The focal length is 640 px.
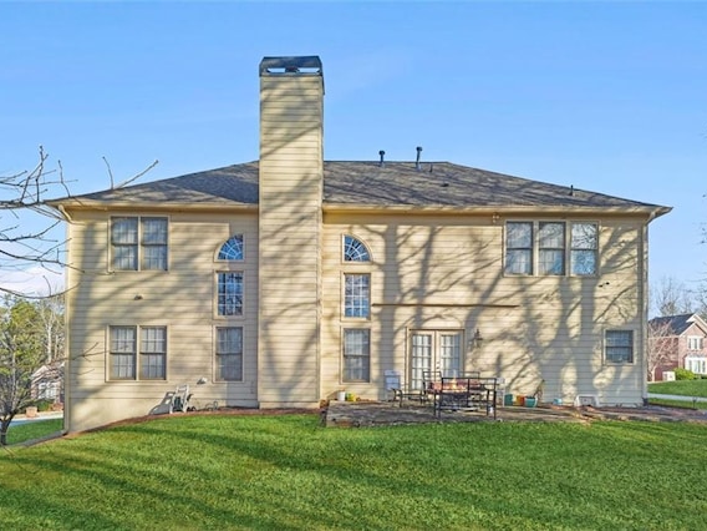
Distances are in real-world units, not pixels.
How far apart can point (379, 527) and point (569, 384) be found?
34.1 ft

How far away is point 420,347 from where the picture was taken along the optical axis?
1613 cm

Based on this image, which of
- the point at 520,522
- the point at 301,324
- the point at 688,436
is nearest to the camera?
the point at 520,522

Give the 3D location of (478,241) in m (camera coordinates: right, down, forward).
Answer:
(3.18, -0.62, 16.23)

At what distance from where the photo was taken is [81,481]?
902 cm

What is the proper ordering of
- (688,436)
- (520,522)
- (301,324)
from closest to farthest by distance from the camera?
(520,522), (688,436), (301,324)

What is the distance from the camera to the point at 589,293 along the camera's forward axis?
16.2 meters

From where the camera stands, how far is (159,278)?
15601mm

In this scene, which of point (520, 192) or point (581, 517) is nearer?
point (581, 517)

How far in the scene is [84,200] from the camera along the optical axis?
1474 centimetres

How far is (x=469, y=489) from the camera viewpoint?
8.36 metres

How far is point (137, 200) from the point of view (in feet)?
51.1

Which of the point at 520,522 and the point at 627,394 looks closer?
the point at 520,522

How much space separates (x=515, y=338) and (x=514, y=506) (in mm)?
8716

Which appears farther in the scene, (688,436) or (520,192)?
(520,192)

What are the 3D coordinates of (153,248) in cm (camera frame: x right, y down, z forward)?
(-491, -41, 1570)

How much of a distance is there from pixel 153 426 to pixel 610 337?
11190 mm

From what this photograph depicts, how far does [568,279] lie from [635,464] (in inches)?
279

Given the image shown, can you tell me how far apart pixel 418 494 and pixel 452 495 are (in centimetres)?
42

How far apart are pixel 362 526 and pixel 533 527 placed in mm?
1868

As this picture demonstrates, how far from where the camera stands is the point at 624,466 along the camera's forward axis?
9555 mm

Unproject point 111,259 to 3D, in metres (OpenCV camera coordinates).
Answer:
(-5.91, -0.14, 15.59)

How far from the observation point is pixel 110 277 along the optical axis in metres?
15.6
